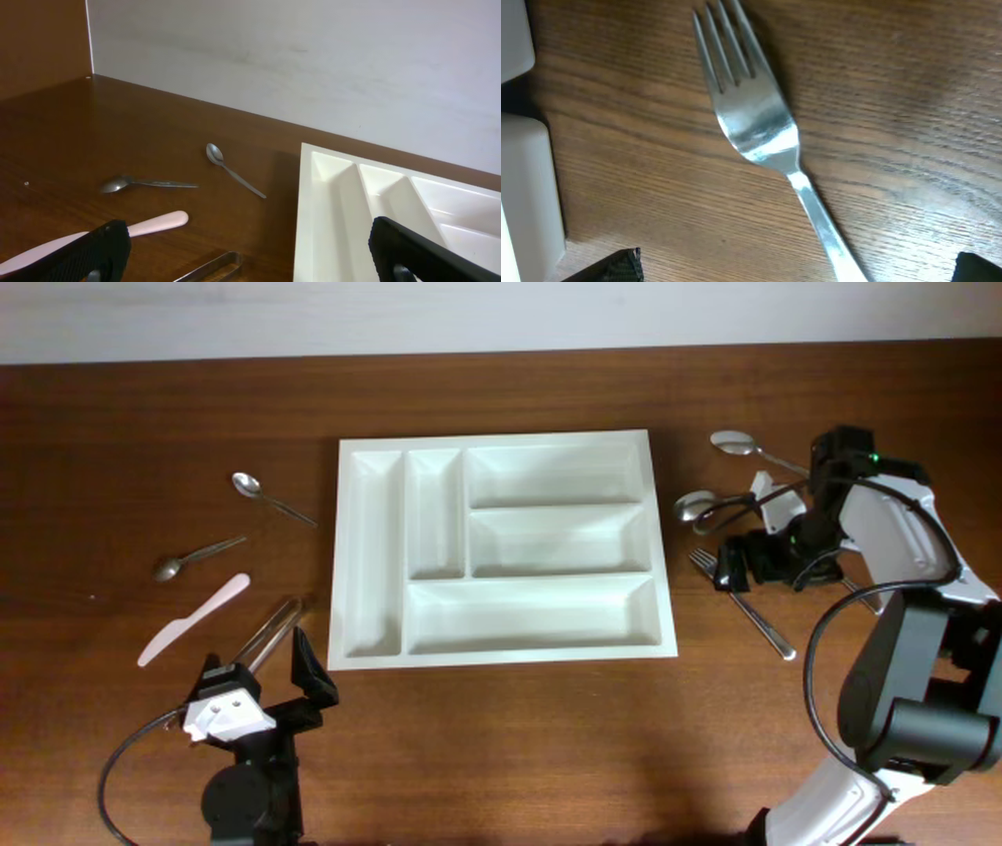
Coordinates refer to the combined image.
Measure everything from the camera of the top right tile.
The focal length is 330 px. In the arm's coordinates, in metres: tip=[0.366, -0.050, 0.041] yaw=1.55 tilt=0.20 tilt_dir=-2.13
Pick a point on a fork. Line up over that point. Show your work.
Fork: at (762, 129)
Where the gripper would land: (814, 192)
Offset right in the image ≈ -0.020 m
Offset up in the image ≈ 0.030 m
Image right, in the arm's axes = (cos(yaw), sin(yaw)) = (cos(1.55), sin(1.55)) = (0.021, 1.000)
Image up, in the arm's axes = (-sin(yaw), cos(yaw)) = (-1.000, 0.021)
Move = offset right × image right + offset up × image up = -0.020 × (0.021, 1.000) + 0.030 × (-1.000, 0.021) = (-0.030, -0.019) m
Goal = tip + move = (0.366, -0.050) + (-0.030, -0.019) = (0.336, -0.069) m
Length of the move = √((-0.030)² + (-0.019)²) = 0.036 m
Lined up already (within 0.02 m)? 0.036 ≥ 0.02, so no
